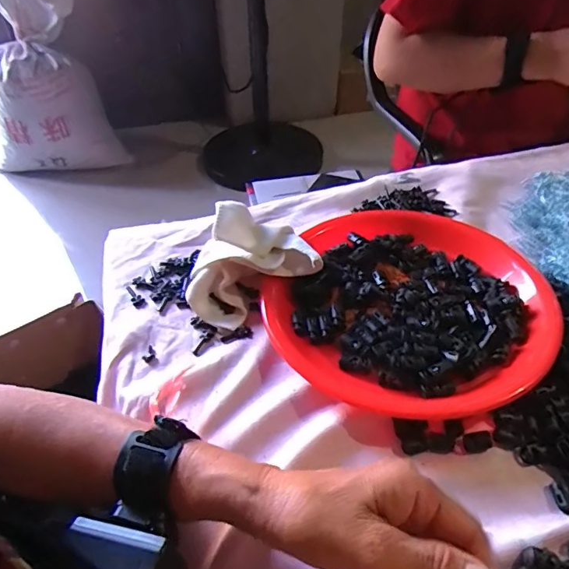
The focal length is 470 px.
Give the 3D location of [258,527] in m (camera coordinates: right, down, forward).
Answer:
(-0.014, 0.129, 0.245)

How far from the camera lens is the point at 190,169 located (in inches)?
59.10

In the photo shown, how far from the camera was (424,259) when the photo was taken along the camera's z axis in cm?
48.4

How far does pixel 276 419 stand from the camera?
1.223 ft

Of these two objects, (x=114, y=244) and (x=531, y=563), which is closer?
(x=531, y=563)

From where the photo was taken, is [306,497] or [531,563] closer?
[306,497]

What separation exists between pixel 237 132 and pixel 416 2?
0.941 meters

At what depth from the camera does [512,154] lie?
63.9 cm

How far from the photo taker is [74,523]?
0.921 feet

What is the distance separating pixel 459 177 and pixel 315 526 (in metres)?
0.477

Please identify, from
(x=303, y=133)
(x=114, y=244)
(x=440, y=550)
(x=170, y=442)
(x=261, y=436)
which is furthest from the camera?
(x=303, y=133)

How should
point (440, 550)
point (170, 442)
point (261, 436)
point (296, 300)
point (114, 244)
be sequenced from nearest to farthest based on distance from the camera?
1. point (440, 550)
2. point (170, 442)
3. point (261, 436)
4. point (296, 300)
5. point (114, 244)

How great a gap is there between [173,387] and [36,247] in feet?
4.646

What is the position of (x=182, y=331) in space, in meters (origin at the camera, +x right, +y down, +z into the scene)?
(-0.095, 0.045, 0.436)

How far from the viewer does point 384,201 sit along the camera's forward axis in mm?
566

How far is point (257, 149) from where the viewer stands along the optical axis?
1.502 meters

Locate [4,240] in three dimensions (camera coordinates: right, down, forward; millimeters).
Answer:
(-942, -146, 1575)

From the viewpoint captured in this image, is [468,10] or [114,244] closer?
[114,244]

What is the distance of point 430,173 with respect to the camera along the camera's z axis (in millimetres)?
598

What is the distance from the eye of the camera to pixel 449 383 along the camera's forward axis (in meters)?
0.372

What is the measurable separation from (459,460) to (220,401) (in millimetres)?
192

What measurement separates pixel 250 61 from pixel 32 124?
655mm

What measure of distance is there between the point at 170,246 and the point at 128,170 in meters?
1.082
